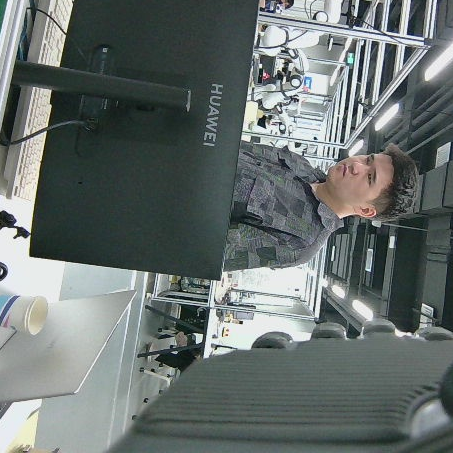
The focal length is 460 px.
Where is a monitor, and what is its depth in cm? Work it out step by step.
Location: (136, 123)
Edge pixels: (51, 103), (241, 129)
Size in pixels = √((241 − 51)² + (129 − 103)²) = 192 px
Actual size ≈ 32.1 cm
Depth = focal length × actual size ÷ size in pixels = 460 × 32.1 ÷ 192 = 76.9 cm
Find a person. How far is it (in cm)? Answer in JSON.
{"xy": [306, 202], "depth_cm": 129.4}
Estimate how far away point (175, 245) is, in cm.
77.4
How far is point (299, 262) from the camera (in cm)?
130.5
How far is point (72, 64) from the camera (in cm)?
79.1
